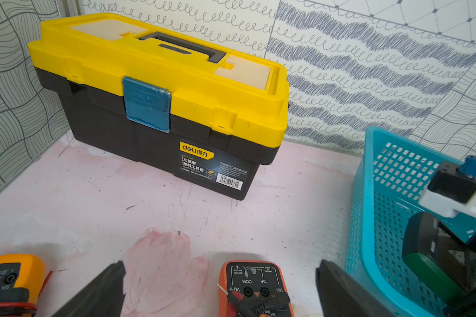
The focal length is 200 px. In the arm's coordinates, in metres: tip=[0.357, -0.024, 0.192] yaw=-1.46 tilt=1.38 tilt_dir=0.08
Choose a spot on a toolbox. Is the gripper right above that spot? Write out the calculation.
Toolbox: at (170, 100)
Going straight down, the gripper lands: below the image
Error right in the image ≈ -0.062 m
Error up in the image ≈ 0.196 m
Image right, in the arm's axes = (cos(yaw), sin(yaw)) = (cos(-1.46), sin(-1.46)) = (0.111, -0.994)
Image up, in the arm's axes = (-sin(yaw), cos(yaw)) = (0.994, 0.111)
Move = error right × image right + error up × image up = -0.062 × (0.111, -0.994) + 0.196 × (0.994, 0.111) = (0.188, 0.083) m
Goal = tip + move = (0.357, -0.024) + (0.188, 0.083) = (0.545, 0.059) m
Distance to move = √(0.188² + 0.083²) = 0.206 m
Lined up (within 0.02 m)? 0.206 ≥ 0.02, so no
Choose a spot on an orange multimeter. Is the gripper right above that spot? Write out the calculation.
Orange multimeter: at (253, 278)
Going straight down, the gripper lands: below the image
Error right in the image ≈ 0.059 m
Error up in the image ≈ 0.062 m
Image right, in the arm's axes = (cos(yaw), sin(yaw)) = (cos(-1.46), sin(-1.46)) = (0.111, -0.994)
Image up, in the arm's axes = (-sin(yaw), cos(yaw)) = (0.994, 0.111)
Move = error right × image right + error up × image up = 0.059 × (0.111, -0.994) + 0.062 × (0.994, 0.111) = (0.068, -0.052) m
Goal = tip + move = (0.357, -0.024) + (0.068, -0.052) = (0.425, -0.076) m
Distance to move = √(0.068² + (-0.052)²) = 0.086 m
Lined up (within 0.02 m)? 0.086 ≥ 0.02, so no
